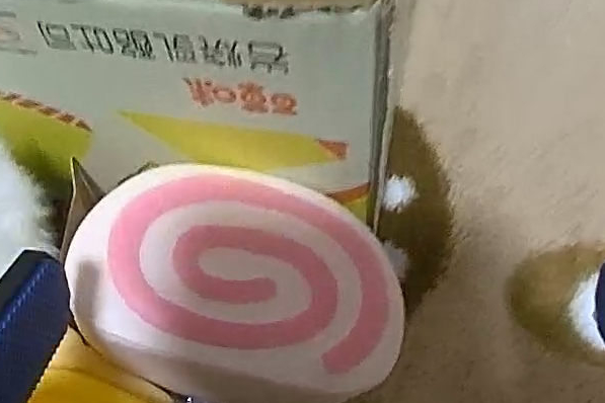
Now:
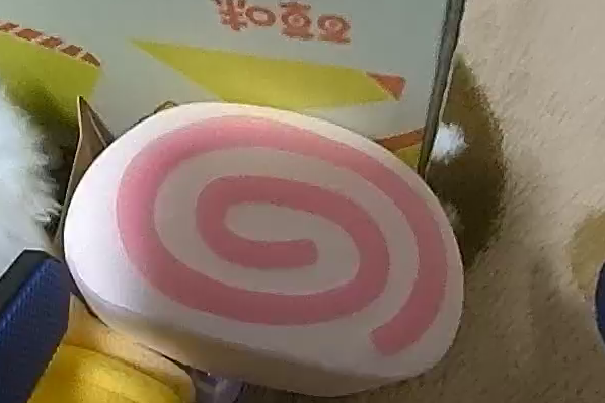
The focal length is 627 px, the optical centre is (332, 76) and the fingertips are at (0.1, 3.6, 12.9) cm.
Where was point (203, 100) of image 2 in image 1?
[178, 162]
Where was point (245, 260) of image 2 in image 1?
[216, 296]
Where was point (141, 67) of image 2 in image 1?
[125, 133]
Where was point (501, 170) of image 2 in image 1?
[448, 216]
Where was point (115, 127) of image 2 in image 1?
[104, 184]
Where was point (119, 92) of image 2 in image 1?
[106, 154]
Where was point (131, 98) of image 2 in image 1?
[117, 159]
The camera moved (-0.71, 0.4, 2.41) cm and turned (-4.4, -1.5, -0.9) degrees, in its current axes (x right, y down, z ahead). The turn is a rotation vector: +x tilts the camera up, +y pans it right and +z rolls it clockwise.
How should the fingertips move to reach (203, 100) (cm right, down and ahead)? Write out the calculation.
Same point in image 1: (178, 162)
Lens distortion: too large to triangulate
Depth ≈ 14.5 cm
Right of the camera = (x - centre x) * depth / focal length = (203 - 332) * 14.5 / 627 = -3.0 cm
Down from the camera = (y - centre y) * depth / focal length = (100 - 76) * 14.5 / 627 = 0.6 cm
Offset = (right, down, depth) - fingertips = (-3.0, 0.6, 14.5) - (0.1, 3.6, 12.9) = (-3.1, -3.0, 1.6) cm
Between the fingers? no
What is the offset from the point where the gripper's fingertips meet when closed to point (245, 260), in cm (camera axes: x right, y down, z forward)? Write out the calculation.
Same point in image 1: (216, 296)
Lens distortion: too large to triangulate
Depth ≈ 11.3 cm
Right of the camera = (x - centre x) * depth / focal length = (245 - 332) * 11.3 / 627 = -1.6 cm
Down from the camera = (y - centre y) * depth / focal length = (260 - 76) * 11.3 / 627 = 3.3 cm
Offset = (right, down, depth) - fingertips = (-1.6, 3.3, 11.3) - (0.1, 3.6, 12.9) = (-1.7, -0.3, -1.6) cm
Between the fingers? yes
